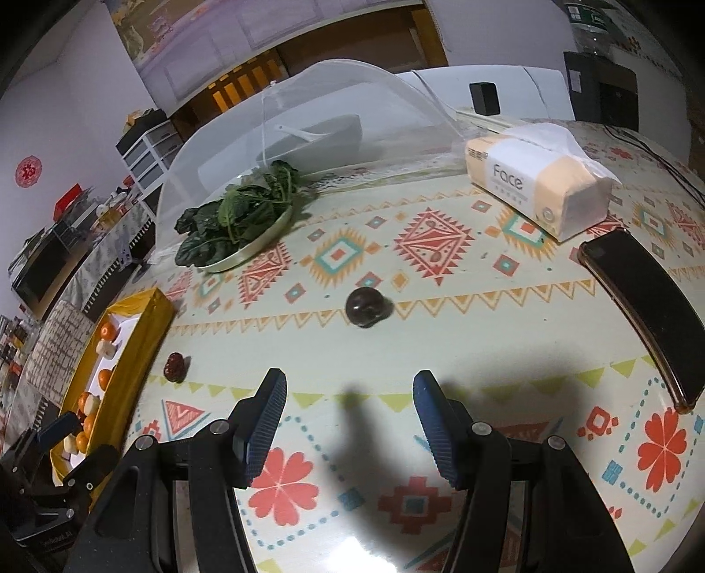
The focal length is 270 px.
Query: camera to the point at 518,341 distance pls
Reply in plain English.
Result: 144 millimetres, roughly.
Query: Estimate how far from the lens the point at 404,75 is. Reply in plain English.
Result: Roughly 574 millimetres from the viewpoint.
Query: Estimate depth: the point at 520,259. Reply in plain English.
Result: I'd estimate 182 millimetres.
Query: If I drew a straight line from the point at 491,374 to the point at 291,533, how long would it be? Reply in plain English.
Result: About 152 millimetres apart.
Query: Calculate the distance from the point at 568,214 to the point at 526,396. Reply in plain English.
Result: That's roughly 144 millimetres.
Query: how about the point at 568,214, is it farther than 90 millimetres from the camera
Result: Yes.
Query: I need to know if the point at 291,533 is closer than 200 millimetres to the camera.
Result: Yes.
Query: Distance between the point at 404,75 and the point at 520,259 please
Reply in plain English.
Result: About 752 millimetres apart.
